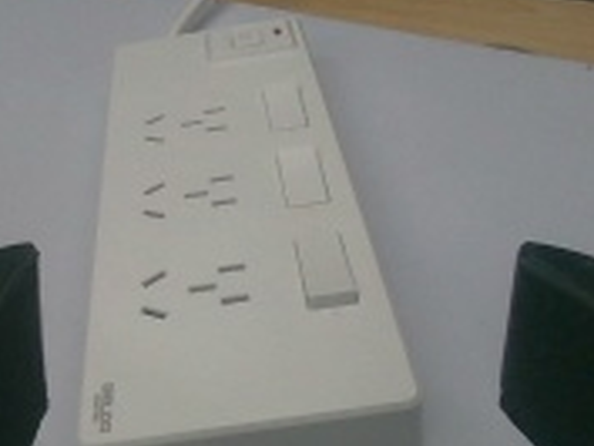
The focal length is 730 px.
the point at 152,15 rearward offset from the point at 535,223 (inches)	6.0
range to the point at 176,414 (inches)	7.0
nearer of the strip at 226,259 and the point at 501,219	strip at 226,259
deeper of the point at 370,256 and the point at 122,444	point at 370,256
